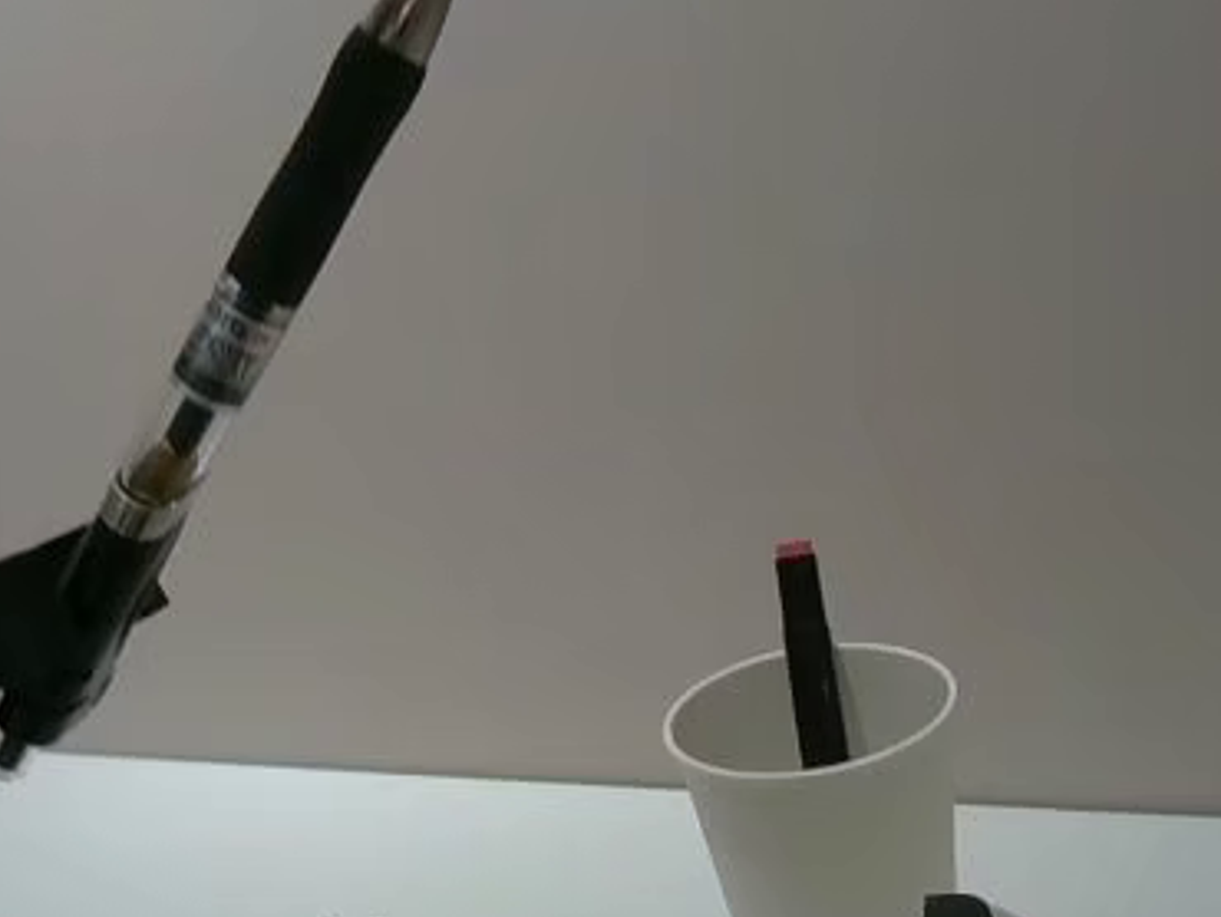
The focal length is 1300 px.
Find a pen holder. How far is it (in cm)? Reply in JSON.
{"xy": [826, 846], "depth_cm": 35.7}
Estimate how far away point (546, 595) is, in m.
0.59
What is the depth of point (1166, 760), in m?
0.49
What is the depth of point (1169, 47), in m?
0.40
